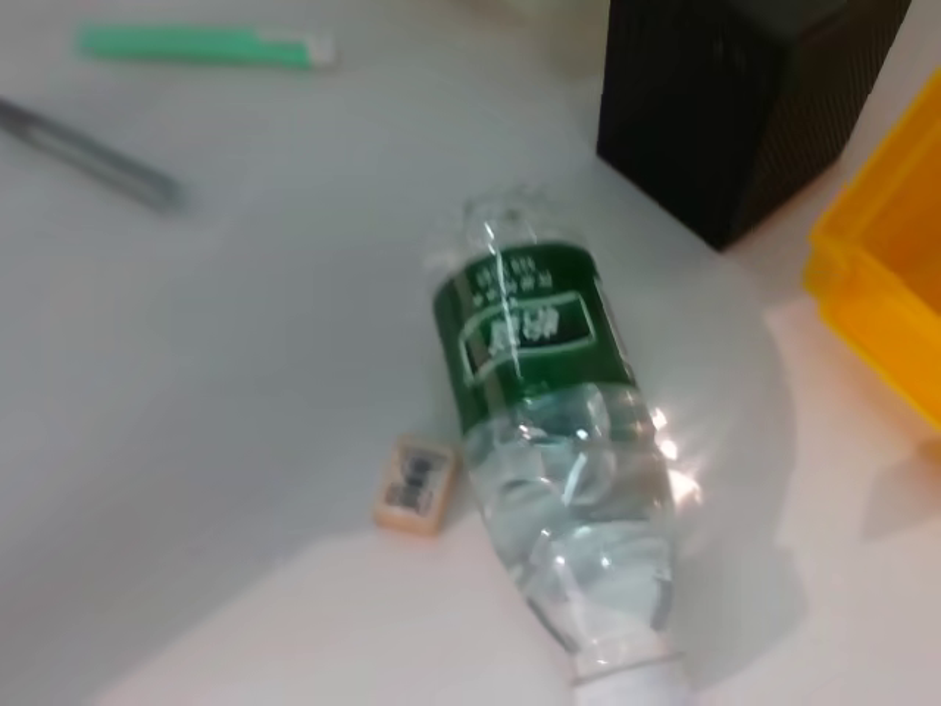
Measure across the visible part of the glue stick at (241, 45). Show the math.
Actual size ≈ 12.7 cm
Opposite edges: (78, 37), (335, 51)
Size in pixels = √((335 − 78)² + (51 − 37)²) = 257 px
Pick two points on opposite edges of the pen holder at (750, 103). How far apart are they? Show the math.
Actual size ≈ 9.6 cm
Opposite edges: (599, 125), (854, 125)
Size in pixels = 854 − 599 = 255 px
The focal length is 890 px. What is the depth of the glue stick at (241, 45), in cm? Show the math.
Depth = focal length × actual size ÷ size in pixels = 890 × 12.7 ÷ 257 = 44.0 cm
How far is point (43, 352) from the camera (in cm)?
35.0
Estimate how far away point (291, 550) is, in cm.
30.6
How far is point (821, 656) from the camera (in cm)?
28.1
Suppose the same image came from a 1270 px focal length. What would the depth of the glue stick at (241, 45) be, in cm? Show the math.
Depth = focal length × actual size ÷ size in pixels = 1270 × 12.7 ÷ 257 = 62.8 cm
